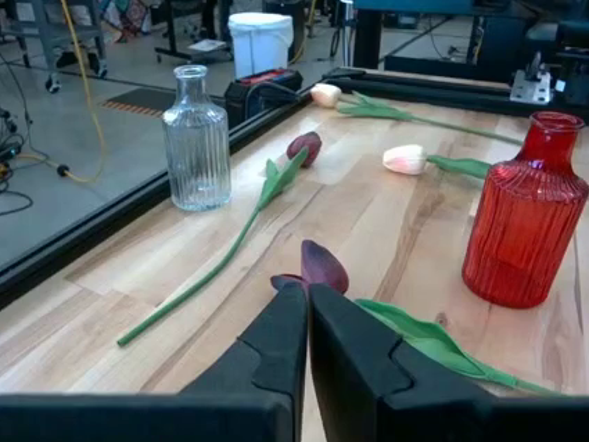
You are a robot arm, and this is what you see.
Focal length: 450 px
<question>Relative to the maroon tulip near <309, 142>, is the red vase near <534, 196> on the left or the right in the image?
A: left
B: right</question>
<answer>B</answer>
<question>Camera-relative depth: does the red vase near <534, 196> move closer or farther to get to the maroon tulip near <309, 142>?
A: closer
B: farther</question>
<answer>B</answer>
